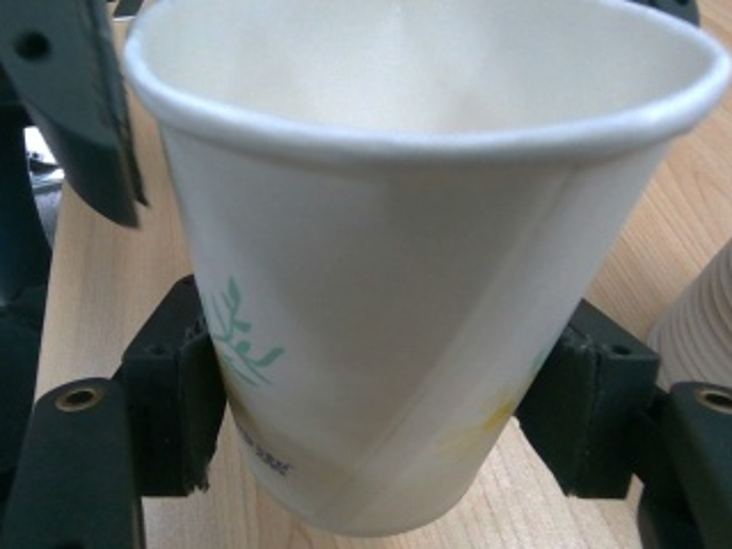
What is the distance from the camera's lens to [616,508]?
6.95 inches

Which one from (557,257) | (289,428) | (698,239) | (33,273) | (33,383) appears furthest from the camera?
(33,273)

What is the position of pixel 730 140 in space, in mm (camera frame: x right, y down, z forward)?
(196, -73, 287)

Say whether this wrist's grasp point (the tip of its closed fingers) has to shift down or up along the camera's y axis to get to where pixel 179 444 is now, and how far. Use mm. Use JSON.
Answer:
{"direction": "down", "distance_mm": 18}

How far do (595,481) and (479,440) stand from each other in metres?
0.019

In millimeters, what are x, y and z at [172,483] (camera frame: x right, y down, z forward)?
(-29, 31, 71)

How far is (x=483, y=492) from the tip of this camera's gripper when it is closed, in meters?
0.106

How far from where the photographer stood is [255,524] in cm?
17.1

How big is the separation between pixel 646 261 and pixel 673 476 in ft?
0.631

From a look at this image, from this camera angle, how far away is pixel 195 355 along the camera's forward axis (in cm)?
7.3

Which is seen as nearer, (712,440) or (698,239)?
(712,440)

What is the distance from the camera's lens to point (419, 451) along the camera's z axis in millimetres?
72

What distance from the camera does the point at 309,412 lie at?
66 mm

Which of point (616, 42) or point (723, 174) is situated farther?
point (723, 174)

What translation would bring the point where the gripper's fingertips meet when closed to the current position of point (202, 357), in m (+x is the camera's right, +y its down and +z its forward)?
(-0.024, 0.007, -0.037)

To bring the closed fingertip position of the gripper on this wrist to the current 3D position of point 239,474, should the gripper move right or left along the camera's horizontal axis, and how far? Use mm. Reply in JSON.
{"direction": "left", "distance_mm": 46}

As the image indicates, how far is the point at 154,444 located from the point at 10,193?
1.453 ft

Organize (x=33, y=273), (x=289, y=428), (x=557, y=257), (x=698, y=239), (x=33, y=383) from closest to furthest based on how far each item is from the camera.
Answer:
1. (x=557, y=257)
2. (x=289, y=428)
3. (x=698, y=239)
4. (x=33, y=383)
5. (x=33, y=273)

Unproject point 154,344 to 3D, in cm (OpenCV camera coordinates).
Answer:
(-3.2, 1.0, 7.1)

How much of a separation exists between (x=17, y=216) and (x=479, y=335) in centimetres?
49.4

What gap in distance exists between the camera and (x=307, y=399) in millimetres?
65

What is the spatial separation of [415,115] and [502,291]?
0.046 metres

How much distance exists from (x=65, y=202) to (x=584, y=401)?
0.954 ft

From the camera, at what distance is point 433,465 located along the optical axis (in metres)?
0.076

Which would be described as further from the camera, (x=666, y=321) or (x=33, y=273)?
(x=33, y=273)

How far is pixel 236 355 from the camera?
0.217 feet

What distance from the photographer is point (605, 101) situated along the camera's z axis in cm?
6.6
